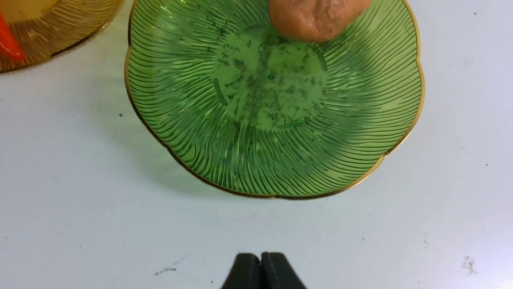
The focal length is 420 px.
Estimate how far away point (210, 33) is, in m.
0.395
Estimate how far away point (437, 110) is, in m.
0.397
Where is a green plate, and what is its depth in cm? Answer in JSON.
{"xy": [265, 154], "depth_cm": 36.6}
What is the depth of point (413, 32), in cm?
37.2
